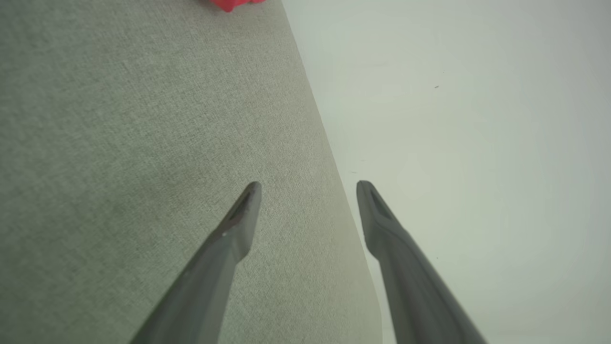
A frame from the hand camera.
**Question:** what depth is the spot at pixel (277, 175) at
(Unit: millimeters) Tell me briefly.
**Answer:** The camera sees the spot at pixel (277, 175) at a depth of 239 millimeters.

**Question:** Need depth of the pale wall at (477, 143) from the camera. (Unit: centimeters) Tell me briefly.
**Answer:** The pale wall at (477, 143) sits 57.2 centimeters from the camera.

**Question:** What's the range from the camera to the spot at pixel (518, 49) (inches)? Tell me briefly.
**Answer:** The spot at pixel (518, 49) is at a depth of 18.0 inches.

